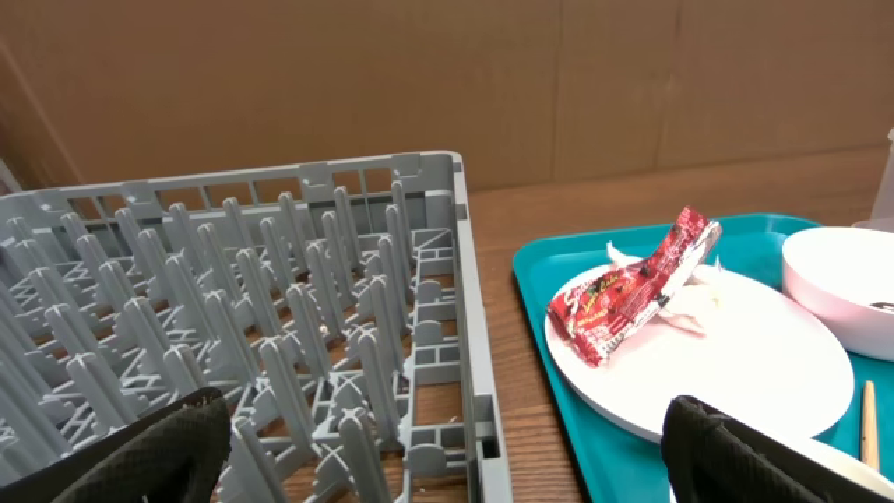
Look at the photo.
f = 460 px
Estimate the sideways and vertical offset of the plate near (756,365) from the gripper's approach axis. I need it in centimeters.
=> 20.7 cm right; 12.8 cm down
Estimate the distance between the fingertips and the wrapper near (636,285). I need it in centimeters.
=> about 26.5 cm
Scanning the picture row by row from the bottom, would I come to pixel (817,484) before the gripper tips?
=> yes
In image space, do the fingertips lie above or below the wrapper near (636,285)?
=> below
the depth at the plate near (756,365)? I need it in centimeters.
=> about 30.1 cm
